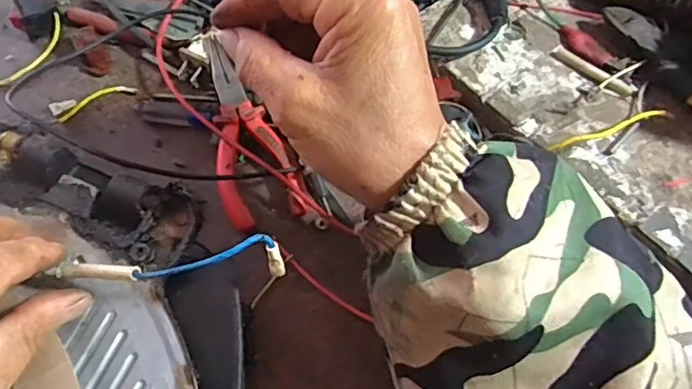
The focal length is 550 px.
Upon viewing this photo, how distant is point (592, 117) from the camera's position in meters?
0.380

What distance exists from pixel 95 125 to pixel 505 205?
0.308 m

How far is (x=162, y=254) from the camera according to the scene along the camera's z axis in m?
0.276

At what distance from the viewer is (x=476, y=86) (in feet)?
1.277

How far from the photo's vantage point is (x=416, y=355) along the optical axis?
246mm

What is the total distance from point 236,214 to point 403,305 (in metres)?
0.157

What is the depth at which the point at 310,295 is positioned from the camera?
34.5 centimetres

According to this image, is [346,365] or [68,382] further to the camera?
[346,365]

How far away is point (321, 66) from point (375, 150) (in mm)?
42

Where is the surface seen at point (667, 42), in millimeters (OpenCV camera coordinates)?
(226, -108, 399)

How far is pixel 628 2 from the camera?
406 mm

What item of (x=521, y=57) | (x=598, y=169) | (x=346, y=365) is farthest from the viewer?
(x=521, y=57)

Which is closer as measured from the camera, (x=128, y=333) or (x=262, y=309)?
(x=128, y=333)

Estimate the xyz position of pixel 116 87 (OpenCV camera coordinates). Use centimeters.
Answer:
(-18.0, -8.3, 41.0)

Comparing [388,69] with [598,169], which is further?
[598,169]

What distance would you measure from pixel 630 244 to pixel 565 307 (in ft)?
0.142

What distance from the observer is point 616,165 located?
36.1 cm

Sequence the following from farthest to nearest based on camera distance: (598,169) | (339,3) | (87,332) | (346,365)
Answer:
(598,169)
(346,365)
(87,332)
(339,3)

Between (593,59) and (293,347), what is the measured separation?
0.288 meters

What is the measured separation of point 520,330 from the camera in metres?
0.219

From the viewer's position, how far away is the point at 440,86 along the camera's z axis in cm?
39.6

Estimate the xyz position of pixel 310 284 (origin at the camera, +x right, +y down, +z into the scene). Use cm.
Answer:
(-2.3, 5.6, 34.4)

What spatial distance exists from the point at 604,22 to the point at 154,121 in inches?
13.27
